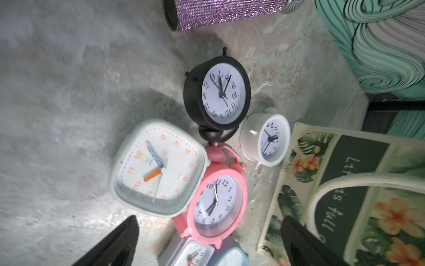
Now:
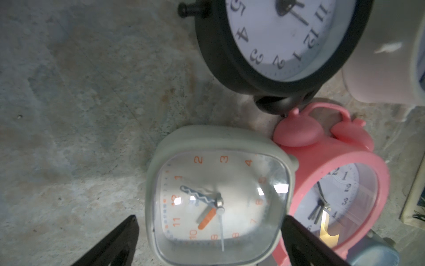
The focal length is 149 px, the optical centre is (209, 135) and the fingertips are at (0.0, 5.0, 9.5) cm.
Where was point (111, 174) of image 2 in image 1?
[93, 124]
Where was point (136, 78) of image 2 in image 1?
[145, 83]
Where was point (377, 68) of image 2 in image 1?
[250, 139]
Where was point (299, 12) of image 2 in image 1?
[226, 100]
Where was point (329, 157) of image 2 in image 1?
[224, 168]
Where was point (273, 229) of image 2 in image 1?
[186, 198]
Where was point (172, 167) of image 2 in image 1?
[147, 134]
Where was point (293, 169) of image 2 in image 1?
[206, 164]
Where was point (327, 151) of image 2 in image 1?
[224, 166]
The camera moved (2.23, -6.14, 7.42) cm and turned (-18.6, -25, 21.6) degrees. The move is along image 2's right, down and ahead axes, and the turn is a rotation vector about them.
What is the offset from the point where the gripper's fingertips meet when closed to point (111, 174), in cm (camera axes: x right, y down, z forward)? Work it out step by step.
Match in image 1: (93, 124)
Lens distortion: small
Without the rotation = (93, 124) rotated by (18.6, 25, -21.6) degrees = (167, 107)
Shift in y = 107 - 174 = -67 px
Pixels from centre = 107 - 135 = -28 px
Depth = (focal length * move down - pixels from centre * move ahead) / shift = (149 * (-6.14) - (-28) * 7.42) / (-67) = (-914.86 - (-207.76)) / (-67) = -707.1 / (-67) = 10.6 cm
Right of the camera: about -7.0 cm
Down from the camera: about 2.5 cm
Offset = (right, down, depth) - fingertips = (-7.0, 2.5, 10.6) - (0.0, 5.0, 9.5) = (-7.0, -2.5, 1.1) cm
Between the fingers? no
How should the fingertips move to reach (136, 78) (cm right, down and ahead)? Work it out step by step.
Match in image 1: (145, 83)
Lens distortion: small
Without the rotation = (145, 83) rotated by (18.6, 25, -21.6) degrees = (185, 49)
Shift in x = 185 - 136 = 49 px
Pixels from centre = 185 - 209 = -24 px
Depth = (focal length * move right - pixels from centre * move ahead) / shift = (149 * 2.23 - (-24) * 7.42) / 49 = (332.27 - (-178.08)) / 49 = 510.35 / 49 = 10.4 cm
Right of the camera: about -5.1 cm
Down from the camera: about -3.8 cm
Offset = (right, down, depth) - fingertips = (-5.1, -3.8, 10.4) - (0.0, 5.0, 9.5) = (-5.1, -8.8, 0.9) cm
Between the fingers? no
